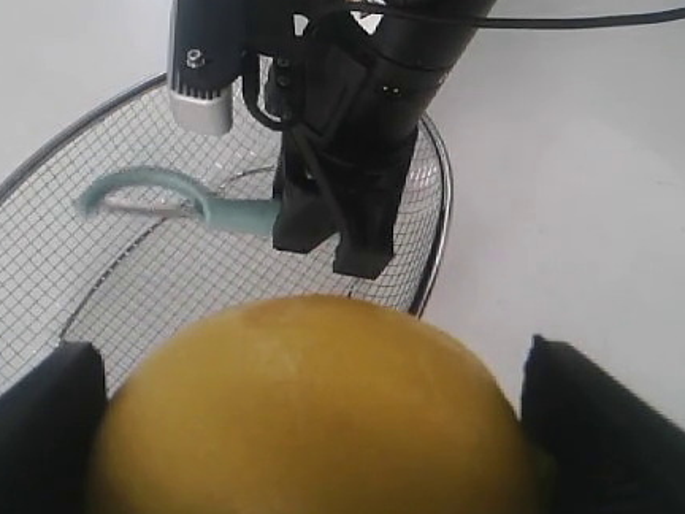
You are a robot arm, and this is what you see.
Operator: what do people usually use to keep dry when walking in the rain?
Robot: An umbrella or raincoat
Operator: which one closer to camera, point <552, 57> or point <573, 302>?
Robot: point <573, 302>
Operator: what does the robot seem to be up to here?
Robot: Two-arm handling of items around a basket
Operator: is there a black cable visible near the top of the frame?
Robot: Yes, a black cable runs across the top right.
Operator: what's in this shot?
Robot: A close-up of a blurry yellow-orange rounded object between dark gripper fingers, with a black robot gripper and a teal item above a wire mesh basket on a pale surface.
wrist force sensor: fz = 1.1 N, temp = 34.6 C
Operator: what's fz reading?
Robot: 1.1 N
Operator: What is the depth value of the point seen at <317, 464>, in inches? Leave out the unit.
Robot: 3.6
